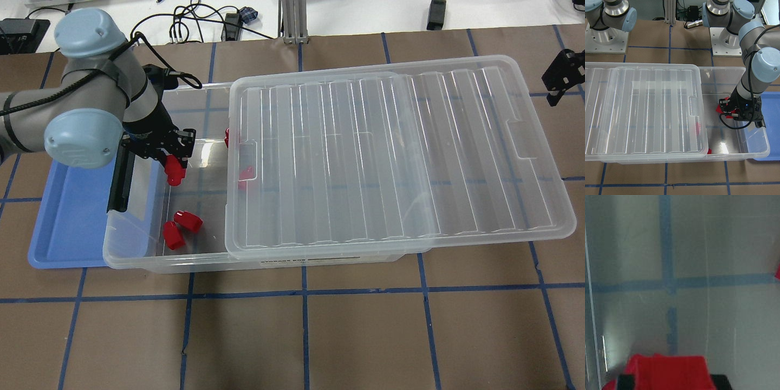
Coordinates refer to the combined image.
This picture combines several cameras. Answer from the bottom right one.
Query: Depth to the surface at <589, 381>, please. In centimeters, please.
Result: 33.2 cm
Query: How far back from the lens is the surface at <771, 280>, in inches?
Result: 12.8 in
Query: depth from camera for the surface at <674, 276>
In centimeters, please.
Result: 31.5 cm
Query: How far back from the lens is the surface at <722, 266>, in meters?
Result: 0.318 m
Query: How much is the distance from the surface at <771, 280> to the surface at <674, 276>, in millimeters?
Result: 85 mm
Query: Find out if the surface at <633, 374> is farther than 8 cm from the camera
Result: yes
